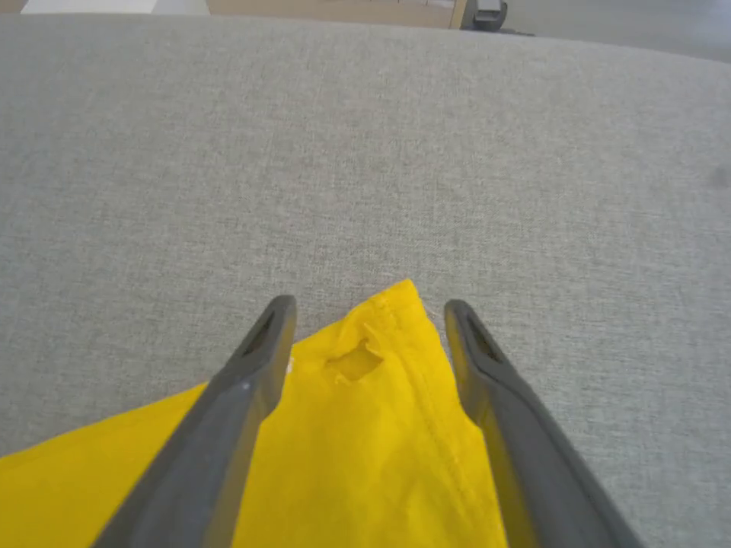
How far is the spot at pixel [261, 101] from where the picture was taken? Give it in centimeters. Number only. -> 19.0
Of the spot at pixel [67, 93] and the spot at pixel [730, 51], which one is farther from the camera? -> spot at pixel [730, 51]
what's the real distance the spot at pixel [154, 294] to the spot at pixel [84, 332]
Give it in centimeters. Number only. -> 2.9
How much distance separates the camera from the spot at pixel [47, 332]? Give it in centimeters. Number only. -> 13.8
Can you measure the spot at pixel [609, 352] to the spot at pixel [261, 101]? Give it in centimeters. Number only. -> 19.5
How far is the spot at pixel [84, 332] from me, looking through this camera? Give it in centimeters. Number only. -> 13.9
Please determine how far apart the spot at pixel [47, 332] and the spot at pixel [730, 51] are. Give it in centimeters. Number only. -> 116.5
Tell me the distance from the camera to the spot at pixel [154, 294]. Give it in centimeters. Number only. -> 14.6
